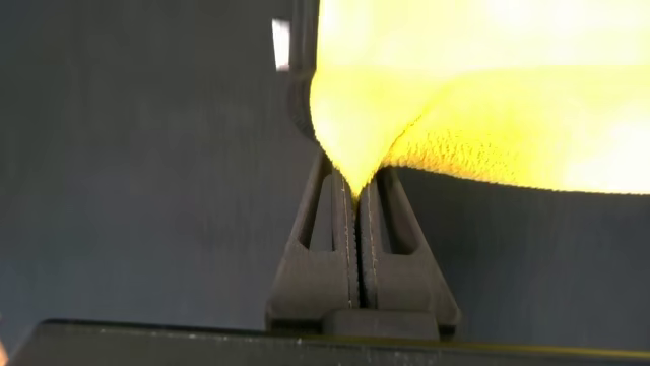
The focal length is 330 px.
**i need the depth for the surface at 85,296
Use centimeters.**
~28.1 cm

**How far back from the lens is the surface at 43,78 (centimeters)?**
~24.6 cm

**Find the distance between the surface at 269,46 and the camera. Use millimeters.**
~238 mm

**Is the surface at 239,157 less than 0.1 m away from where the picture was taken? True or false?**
false

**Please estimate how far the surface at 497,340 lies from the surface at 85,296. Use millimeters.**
~356 mm

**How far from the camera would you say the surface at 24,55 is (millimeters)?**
~243 mm

